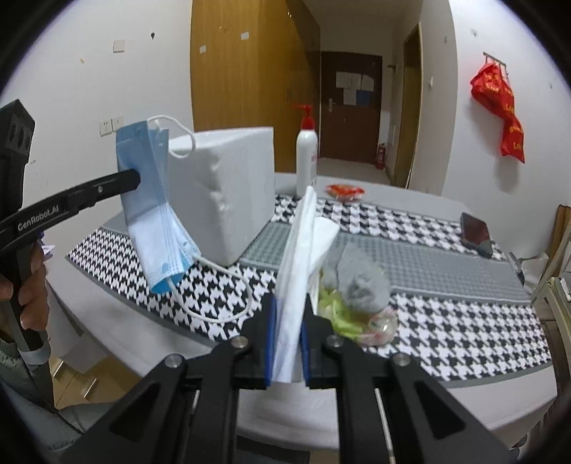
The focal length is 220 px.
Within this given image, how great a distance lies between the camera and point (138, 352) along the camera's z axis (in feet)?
0.57

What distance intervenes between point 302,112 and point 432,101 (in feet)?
5.16

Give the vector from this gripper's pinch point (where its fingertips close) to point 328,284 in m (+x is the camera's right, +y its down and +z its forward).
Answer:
(0.041, 0.004, 0.082)

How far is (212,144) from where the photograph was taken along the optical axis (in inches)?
7.82

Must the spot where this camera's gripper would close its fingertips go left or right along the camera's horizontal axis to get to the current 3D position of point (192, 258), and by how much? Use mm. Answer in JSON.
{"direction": "left", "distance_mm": 70}

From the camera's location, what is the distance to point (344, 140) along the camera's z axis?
3.47m

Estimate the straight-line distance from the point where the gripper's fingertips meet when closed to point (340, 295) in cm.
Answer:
8.3

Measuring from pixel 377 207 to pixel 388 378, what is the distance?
428 millimetres

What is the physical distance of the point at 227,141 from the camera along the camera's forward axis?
21.6 cm

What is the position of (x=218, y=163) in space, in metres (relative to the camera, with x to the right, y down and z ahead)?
(-0.071, -0.084, 0.212)

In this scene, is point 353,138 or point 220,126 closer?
point 220,126

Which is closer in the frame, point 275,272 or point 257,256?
point 275,272

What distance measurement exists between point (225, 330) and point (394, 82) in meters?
3.75

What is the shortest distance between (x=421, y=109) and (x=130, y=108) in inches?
89.08

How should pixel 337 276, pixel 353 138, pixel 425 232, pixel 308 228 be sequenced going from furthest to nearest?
pixel 353 138 > pixel 425 232 > pixel 337 276 > pixel 308 228

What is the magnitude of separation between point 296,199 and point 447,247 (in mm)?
326

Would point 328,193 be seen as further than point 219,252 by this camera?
Yes

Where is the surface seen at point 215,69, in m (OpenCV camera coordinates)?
(-0.520, -1.270, 1.158)

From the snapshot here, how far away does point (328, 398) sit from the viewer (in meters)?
0.15

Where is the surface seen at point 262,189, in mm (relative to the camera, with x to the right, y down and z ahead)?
(-37, -83, 331)

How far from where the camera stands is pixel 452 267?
27.2 centimetres

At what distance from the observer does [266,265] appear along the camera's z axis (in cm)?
29.5

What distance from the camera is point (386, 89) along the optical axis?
8.762 ft

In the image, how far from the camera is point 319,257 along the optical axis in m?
0.15

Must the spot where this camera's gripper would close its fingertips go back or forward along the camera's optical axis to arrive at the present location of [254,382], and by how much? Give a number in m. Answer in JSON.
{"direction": "back", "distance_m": 0.067}

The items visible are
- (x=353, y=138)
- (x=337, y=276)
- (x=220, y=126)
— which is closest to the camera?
(x=337, y=276)

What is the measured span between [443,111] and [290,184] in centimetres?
136.4
